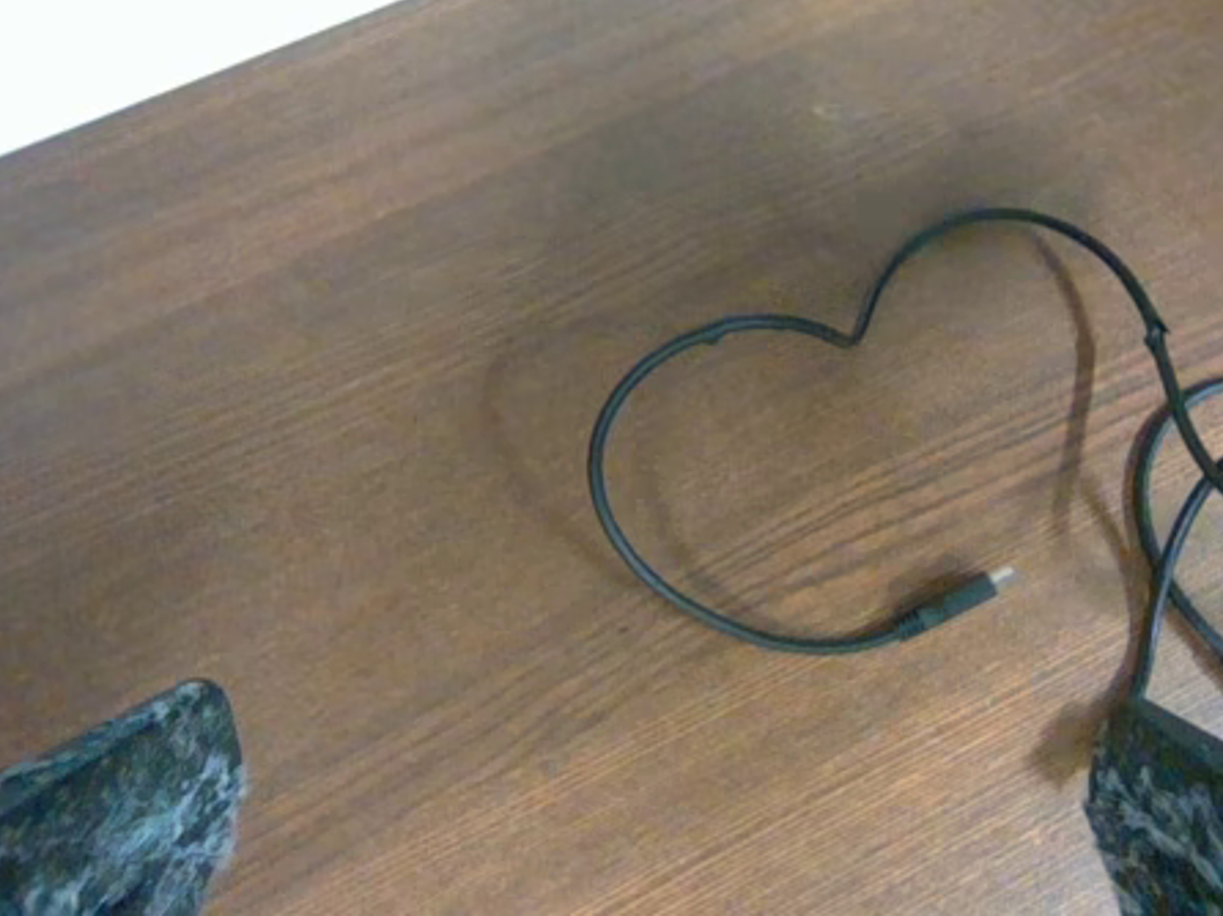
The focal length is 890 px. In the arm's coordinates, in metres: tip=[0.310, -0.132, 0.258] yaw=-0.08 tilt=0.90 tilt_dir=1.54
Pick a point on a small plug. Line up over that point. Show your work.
Small plug: pixel (974, 591)
Spot straight below the gripper: (725, 813)
Offset right in the image ~ 0.103 m
Offset up in the image ~ 0.083 m
Image right, in the arm's axes = (cos(yaw), sin(yaw)) = (cos(-0.08), sin(-0.08)) = (0.997, -0.080)
Image up, in the arm's axes = (-sin(yaw), cos(yaw)) = (0.080, 0.997)
Move = offset right * image right + offset up * image up = 0.103 * (0.997, -0.080) + 0.083 * (0.080, 0.997) = (0.109, 0.075) m
Goal = tip + move = (0.310, -0.132) + (0.109, 0.075) = (0.419, -0.057) m
Length of the move = sqrt(0.109**2 + 0.075**2) = 0.132 m
Lined up already (within 0.02 m)? 0.132 >= 0.02, so no
